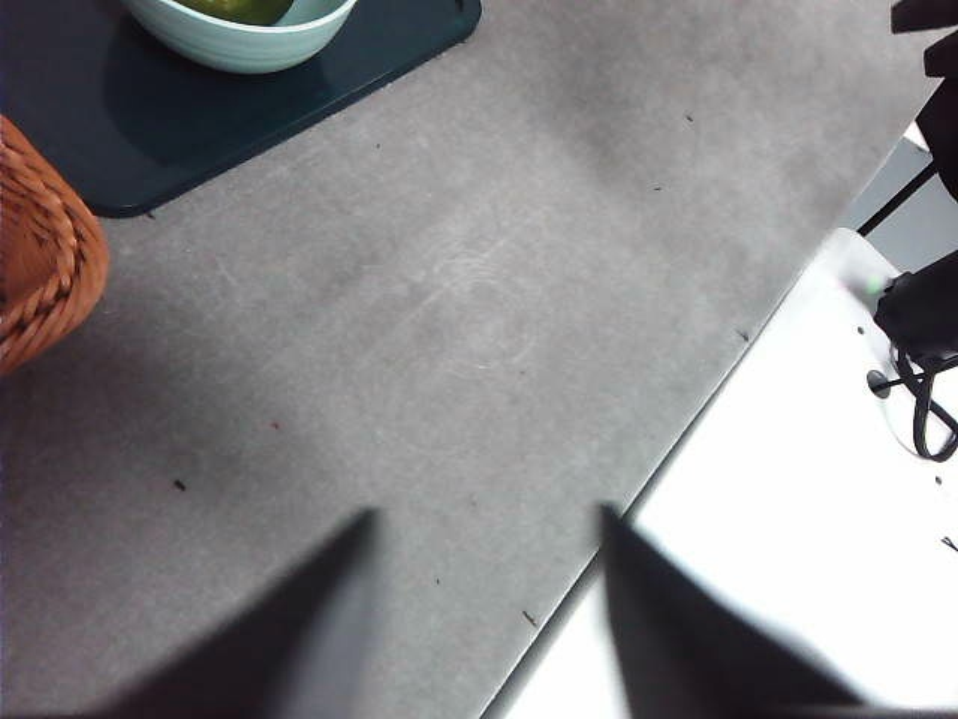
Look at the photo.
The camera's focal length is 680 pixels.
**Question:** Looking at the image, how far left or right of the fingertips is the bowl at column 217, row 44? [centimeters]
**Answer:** Looks like 12.4 centimeters to the left.

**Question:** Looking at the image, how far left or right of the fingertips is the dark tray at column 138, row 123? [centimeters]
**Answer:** Looks like 16.2 centimeters to the left.

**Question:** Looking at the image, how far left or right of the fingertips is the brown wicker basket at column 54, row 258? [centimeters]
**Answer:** Looks like 14.6 centimeters to the left.

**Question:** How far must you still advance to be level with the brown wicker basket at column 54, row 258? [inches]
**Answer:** Close to 4.7 inches.

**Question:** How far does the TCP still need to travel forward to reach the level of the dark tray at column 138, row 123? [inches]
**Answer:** Around 8.9 inches to go.

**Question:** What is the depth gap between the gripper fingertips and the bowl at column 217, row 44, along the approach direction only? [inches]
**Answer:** 9.2 inches in the pointing direction.

